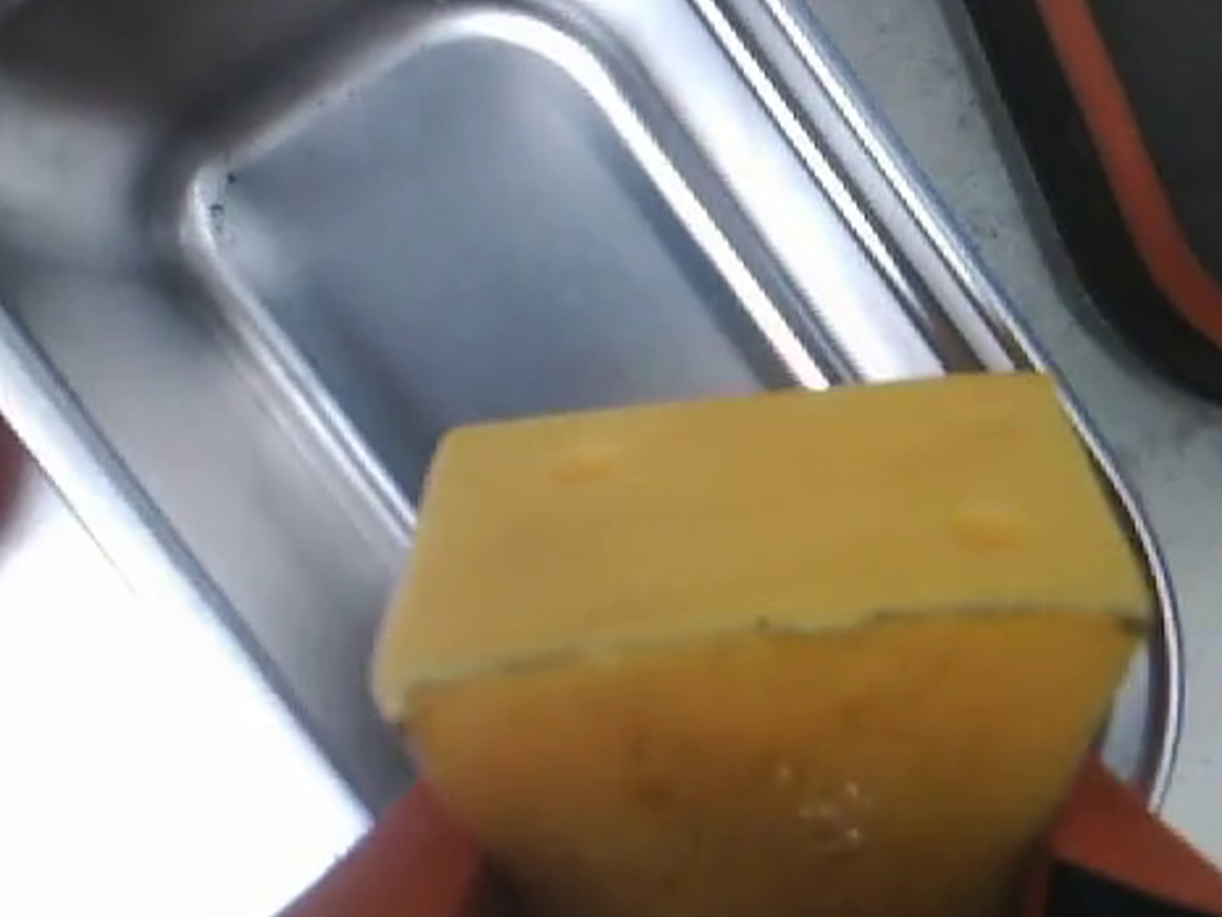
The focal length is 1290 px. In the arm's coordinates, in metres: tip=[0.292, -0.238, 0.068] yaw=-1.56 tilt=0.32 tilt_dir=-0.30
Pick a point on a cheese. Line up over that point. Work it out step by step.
Cheese: at (779, 624)
Spot straight below the gripper: (765, 777)
Offset right in the picture ≈ -0.004 m
Offset up in the picture ≈ 0.022 m
Picture right, in the arm's axes = (cos(yaw), sin(yaw)) = (cos(-1.56), sin(-1.56)) = (0.011, -1.000)
Picture up, in the arm's axes = (-sin(yaw), cos(yaw)) = (1.000, 0.011)
Move = offset right * picture right + offset up * picture up = -0.004 * (0.011, -1.000) + 0.022 * (1.000, 0.011) = (0.022, 0.004) m
Target = tip + move = (0.292, -0.238) + (0.022, 0.004) = (0.314, -0.234) m
Distance to move = sqrt(0.022^2 + 0.004^2) = 0.022 m
Already lined up (within 0.02 m)? 0.022 >= 0.02, so no
